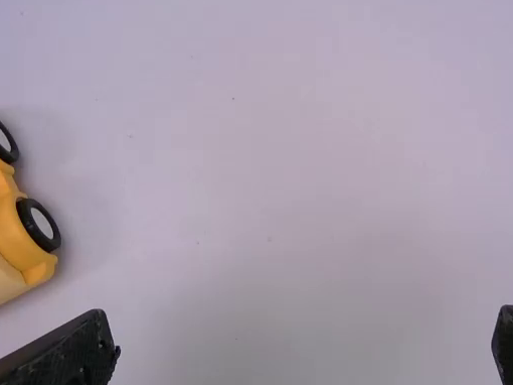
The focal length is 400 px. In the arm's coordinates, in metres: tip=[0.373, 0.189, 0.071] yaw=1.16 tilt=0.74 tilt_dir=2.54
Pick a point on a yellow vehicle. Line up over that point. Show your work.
Yellow vehicle: pixel (19, 235)
Going straight down, the gripper lands at: (268, 313)
Gap right in the image ≈ -0.105 m
Gap up in the image ≈ 0.033 m
Image right, in the arm's axes = (cos(yaw), sin(yaw)) = (cos(1.16), sin(1.16)) = (0.399, 0.917)
Image up, in the arm's axes = (-sin(yaw), cos(yaw)) = (-0.917, 0.399)
Move = gap right × image right + gap up × image up = -0.105 × (0.399, 0.917) + 0.033 × (-0.917, 0.399) = (-0.072, -0.083) m
Target = tip + move = (0.373, 0.189) + (-0.072, -0.083) = (0.301, 0.106) m
Distance to move = √((-0.072)² + (-0.083)²) = 0.110 m
Lined up to begin with (within 0.02 m)? 0.110 ≥ 0.02, so no
